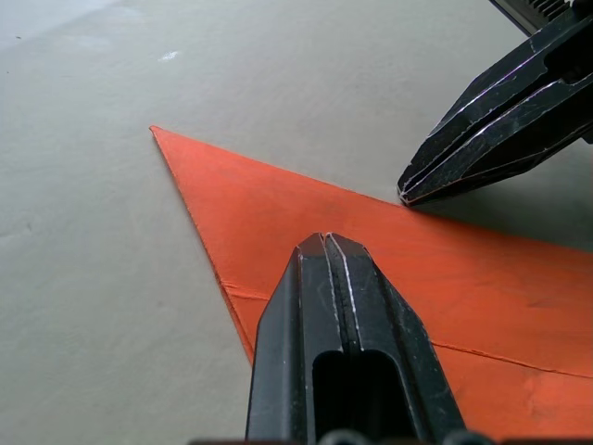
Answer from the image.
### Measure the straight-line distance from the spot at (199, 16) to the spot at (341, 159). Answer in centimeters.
8.7 cm.

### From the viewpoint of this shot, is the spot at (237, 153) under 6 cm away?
No.

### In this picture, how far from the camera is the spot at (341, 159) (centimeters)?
12.1 cm.

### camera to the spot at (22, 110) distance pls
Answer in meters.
0.111 m.

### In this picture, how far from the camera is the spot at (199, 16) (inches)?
5.8 in.

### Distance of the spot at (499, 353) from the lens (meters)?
0.092 m.

